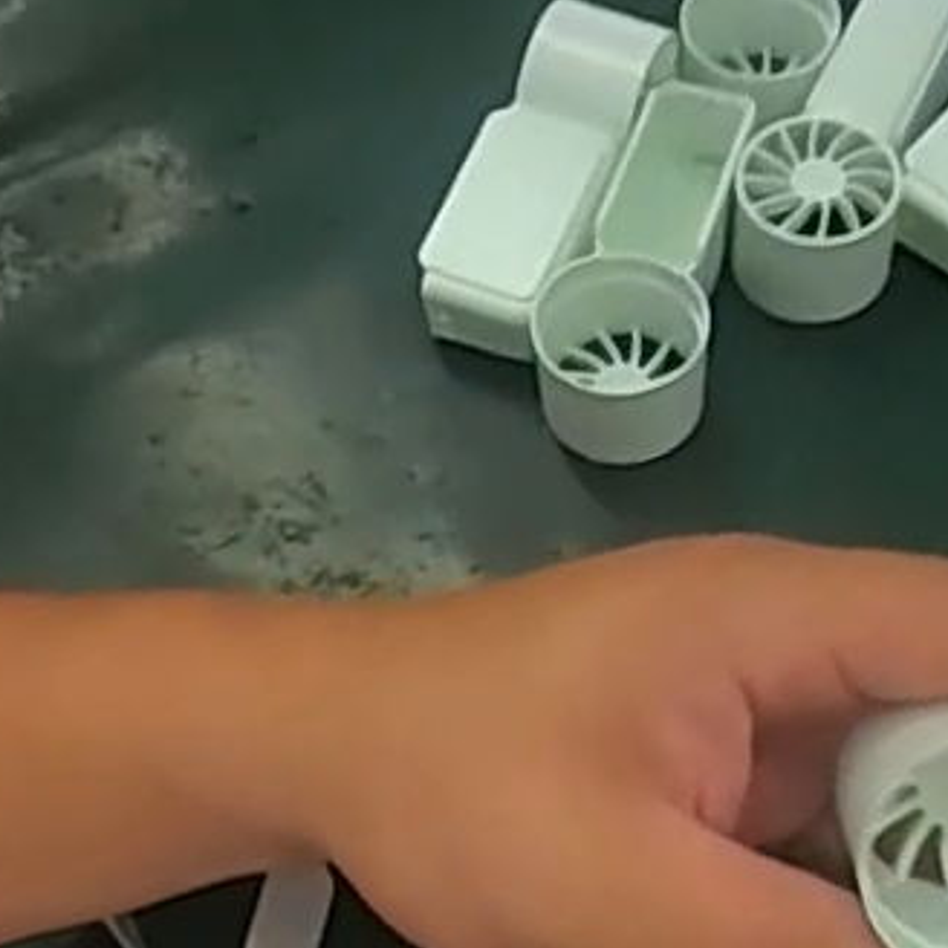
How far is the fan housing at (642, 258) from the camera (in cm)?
39.9
